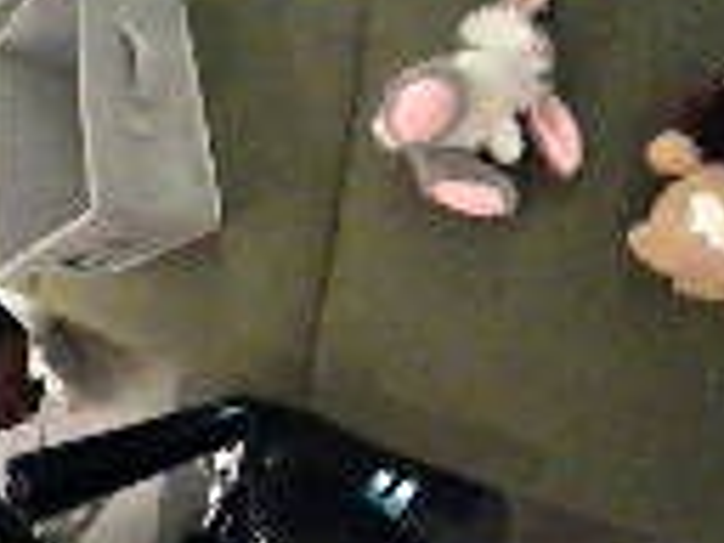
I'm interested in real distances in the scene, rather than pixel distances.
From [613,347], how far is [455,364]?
13.0cm

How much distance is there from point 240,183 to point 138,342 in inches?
10.44

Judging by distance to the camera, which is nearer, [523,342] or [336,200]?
[523,342]

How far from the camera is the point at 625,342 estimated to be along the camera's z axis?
1.034 feet

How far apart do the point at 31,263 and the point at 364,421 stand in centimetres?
38.4

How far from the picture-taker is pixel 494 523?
1.469 feet

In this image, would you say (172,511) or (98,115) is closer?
(98,115)

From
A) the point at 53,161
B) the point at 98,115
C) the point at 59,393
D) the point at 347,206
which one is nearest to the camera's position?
the point at 98,115

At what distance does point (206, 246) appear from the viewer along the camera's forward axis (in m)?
0.465

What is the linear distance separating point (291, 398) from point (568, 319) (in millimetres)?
277

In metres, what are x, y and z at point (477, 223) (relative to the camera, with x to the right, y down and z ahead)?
(0.098, -0.040, 0.363)

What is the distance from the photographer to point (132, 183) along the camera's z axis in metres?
0.338

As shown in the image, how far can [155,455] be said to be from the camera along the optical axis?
1.258 feet

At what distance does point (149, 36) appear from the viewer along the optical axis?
0.400 metres

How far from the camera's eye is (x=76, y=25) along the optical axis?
17.51 inches

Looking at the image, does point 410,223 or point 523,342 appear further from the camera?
point 410,223

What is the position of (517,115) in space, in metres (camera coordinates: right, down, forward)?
(0.134, -0.130, 0.353)

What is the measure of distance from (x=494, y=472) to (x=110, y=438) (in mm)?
368

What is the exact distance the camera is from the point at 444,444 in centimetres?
36.9

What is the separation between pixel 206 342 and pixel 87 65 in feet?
1.070

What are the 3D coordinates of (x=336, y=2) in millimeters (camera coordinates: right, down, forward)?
(-13, -286, 417)

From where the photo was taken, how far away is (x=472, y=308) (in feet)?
1.187

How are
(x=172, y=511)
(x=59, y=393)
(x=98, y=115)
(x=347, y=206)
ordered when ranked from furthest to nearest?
(x=59, y=393) → (x=172, y=511) → (x=347, y=206) → (x=98, y=115)
